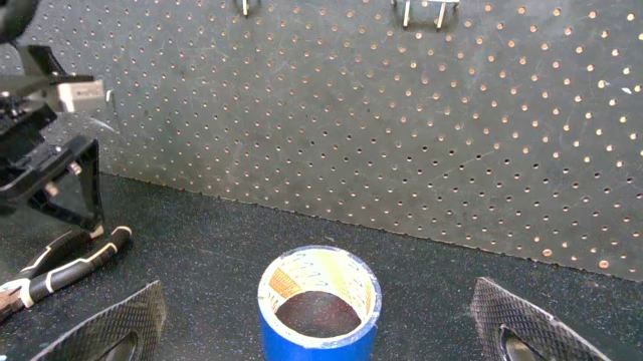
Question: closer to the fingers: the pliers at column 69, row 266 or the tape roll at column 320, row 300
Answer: The tape roll.

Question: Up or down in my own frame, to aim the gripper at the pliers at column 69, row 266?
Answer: Down.

